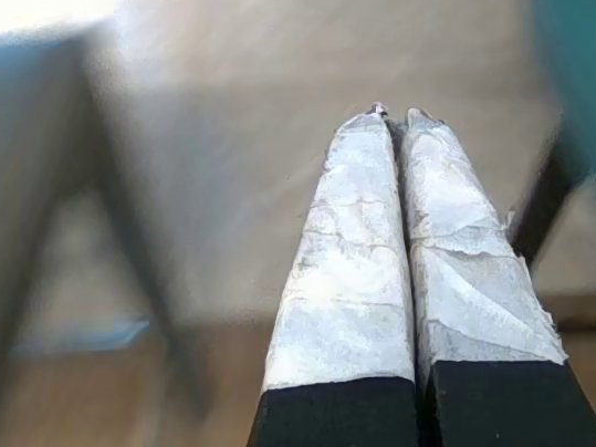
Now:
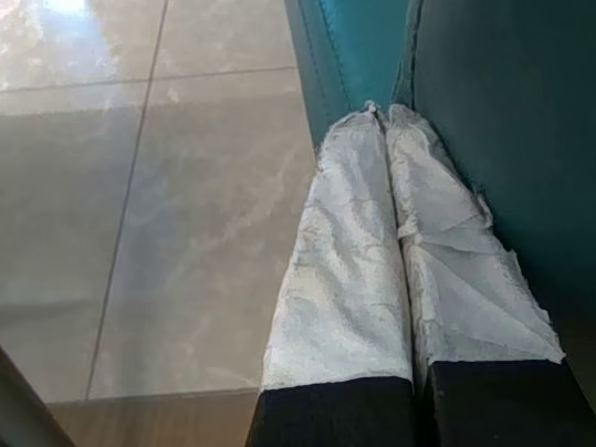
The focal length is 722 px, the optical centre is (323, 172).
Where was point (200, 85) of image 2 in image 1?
[243, 67]
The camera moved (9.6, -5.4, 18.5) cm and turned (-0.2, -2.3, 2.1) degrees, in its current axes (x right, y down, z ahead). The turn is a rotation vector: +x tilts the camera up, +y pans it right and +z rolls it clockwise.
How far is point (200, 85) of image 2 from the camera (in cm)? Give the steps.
In image 1: (243, 67)
Lens distortion: small
With the camera's turn undone = (243, 67) rotated by (0.2, 2.3, -2.1) degrees = (268, 67)
Shift in x = 268 - 200 = 68 px
Pixels from centre = 268 - 323 = -55 px
Depth = (focal length * move right - pixels from centre * move ahead) / shift = (722 * 9.6 - (-55) * 18.5) / 68 = (6931.2 - (-1017.5)) / 68 = 7948.7 / 68 = 116.9 cm
